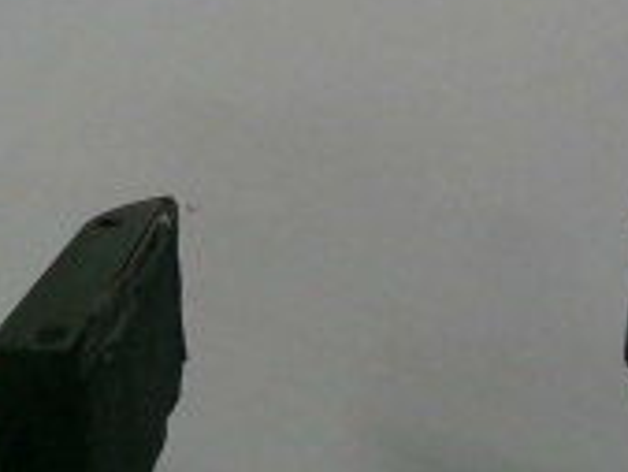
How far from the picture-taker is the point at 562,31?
0.647ft

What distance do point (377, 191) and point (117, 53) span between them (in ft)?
0.24

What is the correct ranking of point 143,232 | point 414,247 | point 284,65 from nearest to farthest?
1. point 143,232
2. point 414,247
3. point 284,65

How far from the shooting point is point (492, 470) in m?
0.14

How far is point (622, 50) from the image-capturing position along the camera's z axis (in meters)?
0.19

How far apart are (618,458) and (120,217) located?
97 millimetres

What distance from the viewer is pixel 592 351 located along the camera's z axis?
151 millimetres

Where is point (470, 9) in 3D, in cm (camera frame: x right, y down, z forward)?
(4.0, -5.7, 20.1)

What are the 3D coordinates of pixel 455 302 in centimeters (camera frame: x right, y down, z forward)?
(2.7, 1.3, 15.7)

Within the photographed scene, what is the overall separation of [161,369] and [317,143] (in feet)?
0.32

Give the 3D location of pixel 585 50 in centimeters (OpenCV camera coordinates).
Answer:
(6.6, -4.5, 19.4)

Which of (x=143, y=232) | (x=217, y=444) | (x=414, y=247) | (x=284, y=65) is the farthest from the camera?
(x=284, y=65)

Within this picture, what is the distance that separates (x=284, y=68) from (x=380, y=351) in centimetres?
7.5

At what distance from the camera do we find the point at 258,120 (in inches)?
7.16

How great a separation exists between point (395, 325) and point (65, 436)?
0.301ft

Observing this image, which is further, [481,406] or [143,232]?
[481,406]

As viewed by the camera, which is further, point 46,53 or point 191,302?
point 46,53

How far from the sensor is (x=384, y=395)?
0.480 ft

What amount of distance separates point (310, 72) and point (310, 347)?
71mm

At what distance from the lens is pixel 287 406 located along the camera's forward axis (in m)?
0.14

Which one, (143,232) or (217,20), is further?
(217,20)

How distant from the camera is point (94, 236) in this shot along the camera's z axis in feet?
0.30

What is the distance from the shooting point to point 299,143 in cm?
17.8
